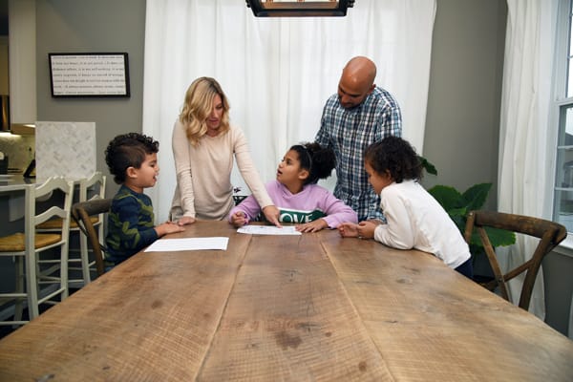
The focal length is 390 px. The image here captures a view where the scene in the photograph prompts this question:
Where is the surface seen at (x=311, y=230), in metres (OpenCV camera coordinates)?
(0.10, 0.16, 1.56)

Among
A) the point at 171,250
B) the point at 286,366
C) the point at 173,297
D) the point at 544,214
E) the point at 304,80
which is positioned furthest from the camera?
the point at 304,80

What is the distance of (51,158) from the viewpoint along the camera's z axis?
10.6ft

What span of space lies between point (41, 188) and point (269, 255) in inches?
62.9

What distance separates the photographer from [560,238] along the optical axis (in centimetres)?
120

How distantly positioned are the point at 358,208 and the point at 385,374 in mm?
1455

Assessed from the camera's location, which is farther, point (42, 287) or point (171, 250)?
point (42, 287)

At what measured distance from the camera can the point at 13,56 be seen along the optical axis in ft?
10.1

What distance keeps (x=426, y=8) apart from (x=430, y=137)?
3.12 ft

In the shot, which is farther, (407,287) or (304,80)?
(304,80)

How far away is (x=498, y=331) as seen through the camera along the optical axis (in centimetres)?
63

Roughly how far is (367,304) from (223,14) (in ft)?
8.92

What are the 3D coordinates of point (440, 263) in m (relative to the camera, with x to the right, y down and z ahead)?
(0.44, 0.21, 1.11)

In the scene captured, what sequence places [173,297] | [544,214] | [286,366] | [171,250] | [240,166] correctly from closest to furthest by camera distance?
1. [286,366]
2. [173,297]
3. [171,250]
4. [240,166]
5. [544,214]

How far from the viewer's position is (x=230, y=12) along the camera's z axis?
2906 millimetres

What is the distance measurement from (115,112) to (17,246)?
135cm

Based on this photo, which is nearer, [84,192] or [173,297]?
[173,297]

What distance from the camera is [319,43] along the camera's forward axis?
288cm

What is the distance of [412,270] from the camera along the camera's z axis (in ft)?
3.32

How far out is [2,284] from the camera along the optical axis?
8.50ft

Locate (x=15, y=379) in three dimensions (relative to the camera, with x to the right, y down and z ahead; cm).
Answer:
(-33, 23, 47)

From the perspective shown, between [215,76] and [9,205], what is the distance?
1687 mm

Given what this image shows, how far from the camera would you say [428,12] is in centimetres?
285
